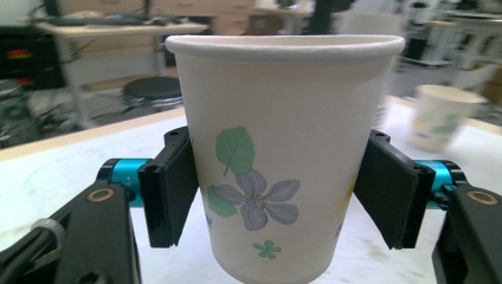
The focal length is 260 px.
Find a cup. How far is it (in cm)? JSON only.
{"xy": [446, 103], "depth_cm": 32.8}
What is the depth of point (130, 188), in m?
0.080
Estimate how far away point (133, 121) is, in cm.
39.3
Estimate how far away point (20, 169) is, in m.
0.276
